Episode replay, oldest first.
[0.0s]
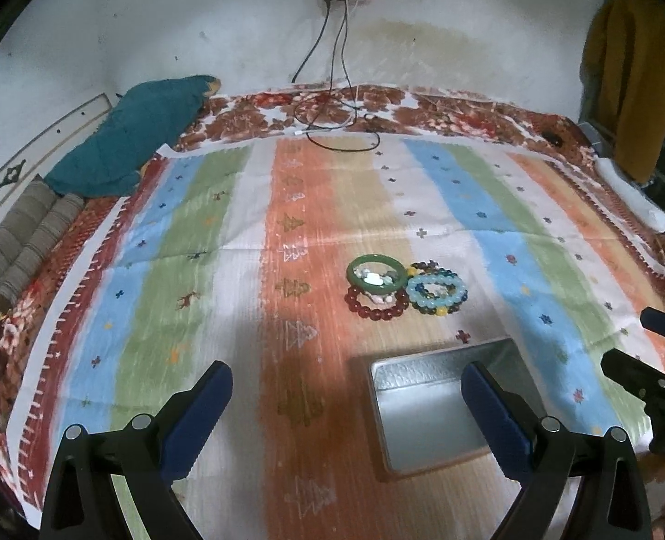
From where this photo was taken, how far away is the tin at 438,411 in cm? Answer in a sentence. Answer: It's 23.9 cm away.
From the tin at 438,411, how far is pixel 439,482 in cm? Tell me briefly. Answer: About 7.4 cm apart.
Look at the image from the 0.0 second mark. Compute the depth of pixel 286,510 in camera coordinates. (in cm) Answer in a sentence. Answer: I'd say 17.1 cm.
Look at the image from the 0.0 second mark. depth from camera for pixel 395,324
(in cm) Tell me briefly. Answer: Close to 31.6 cm.
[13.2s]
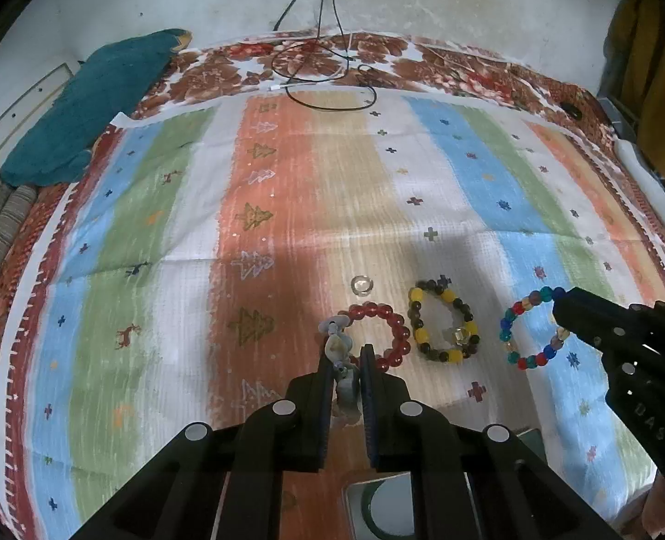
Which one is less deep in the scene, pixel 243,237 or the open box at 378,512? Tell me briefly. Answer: The open box at 378,512, it seems.
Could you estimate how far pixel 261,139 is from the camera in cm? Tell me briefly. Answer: 40.2 cm from the camera.
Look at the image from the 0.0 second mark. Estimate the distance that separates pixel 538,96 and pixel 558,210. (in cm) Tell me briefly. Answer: approx 82.8 cm
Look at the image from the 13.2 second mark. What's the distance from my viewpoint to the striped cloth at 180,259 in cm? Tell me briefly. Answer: About 27.8 cm from the camera.
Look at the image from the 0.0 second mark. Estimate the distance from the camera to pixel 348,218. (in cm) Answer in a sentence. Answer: The camera is 44.7 cm from pixel 348,218.
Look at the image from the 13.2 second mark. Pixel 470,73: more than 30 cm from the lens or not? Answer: yep
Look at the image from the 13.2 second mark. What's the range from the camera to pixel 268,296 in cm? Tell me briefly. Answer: About 26.1 cm from the camera.
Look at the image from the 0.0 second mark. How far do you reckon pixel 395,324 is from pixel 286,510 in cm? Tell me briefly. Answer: Estimated: 22.9 cm.
